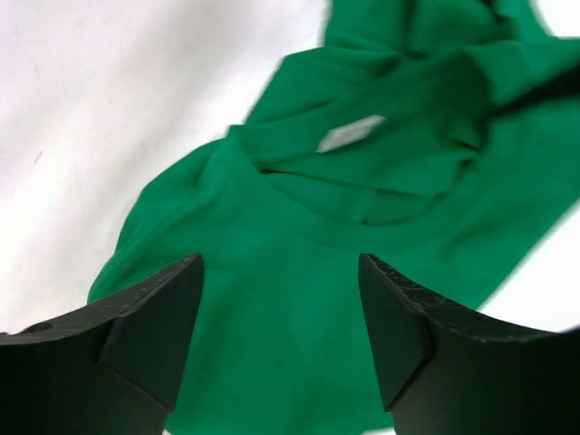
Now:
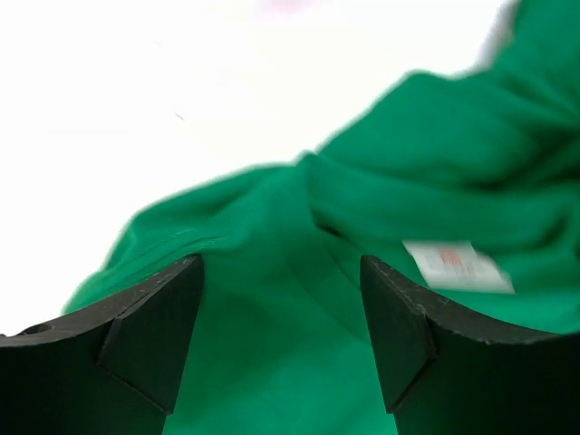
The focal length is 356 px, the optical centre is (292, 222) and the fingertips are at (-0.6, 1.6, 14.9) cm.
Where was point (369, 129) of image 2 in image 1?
[270, 98]
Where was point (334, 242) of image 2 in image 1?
[276, 178]
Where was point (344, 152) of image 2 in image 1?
[260, 116]
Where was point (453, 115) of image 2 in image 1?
[316, 71]
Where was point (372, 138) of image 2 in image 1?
[273, 102]
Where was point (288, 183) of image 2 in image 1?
[230, 149]
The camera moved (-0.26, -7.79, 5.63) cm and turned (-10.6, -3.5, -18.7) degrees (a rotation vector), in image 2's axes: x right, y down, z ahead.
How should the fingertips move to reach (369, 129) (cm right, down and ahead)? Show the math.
Same point in image 1: (270, 98)
Lens distortion: small
Corrected for the turn = (270, 98) rotated by (10.6, 3.5, 18.7) degrees = (346, 22)
Disparity in y = 22 − 129 = -107 px
Pixels from centre = 22 − 222 = -200 px
Depth = (focal length × move down − pixels from centre × move ahead) ÷ disparity = (356 × (-7.79) − (-200) × 5.63) ÷ (-107) = (-2773.24 − (-1126)) ÷ (-107) = -1647.24 ÷ (-107) = 15.4 cm
Right of the camera = (x − centre x) × depth ÷ focal length = (369 − 292) × 15.4 ÷ 356 = 3.3 cm
Down from the camera = (y − centre y) × depth ÷ focal length = (129 − 222) × 15.4 ÷ 356 = -4.0 cm
Offset = (right, down, depth) − fingertips = (3.3, -4.0, 15.4) − (-0.6, 1.6, 14.9) = (3.9, -5.6, 0.5) cm
Between the fingers? no
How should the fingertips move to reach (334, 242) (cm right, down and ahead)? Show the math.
Same point in image 1: (276, 178)
Lens distortion: small
Corrected for the turn = (276, 178) rotated by (10.6, 3.5, 18.7) degrees = (324, 111)
Disparity in y = 111 − 242 = -131 px
Pixels from centre = 111 − 222 = -111 px
Depth = (focal length × move down − pixels from centre × move ahead) ÷ disparity = (356 × (-7.79) − (-111) × 5.63) ÷ (-131) = (-2773.24 − (-624.93)) ÷ (-131) = -2148.31 ÷ (-131) = 16.4 cm
Right of the camera = (x − centre x) × depth ÷ focal length = (334 − 292) × 16.4 ÷ 356 = 1.9 cm
Down from the camera = (y − centre y) × depth ÷ focal length = (242 − 222) × 16.4 ÷ 356 = 0.9 cm
Offset = (right, down, depth) − fingertips = (1.9, 0.9, 16.4) − (-0.6, 1.6, 14.9) = (2.5, -0.7, 1.5) cm
Between the fingers? maybe
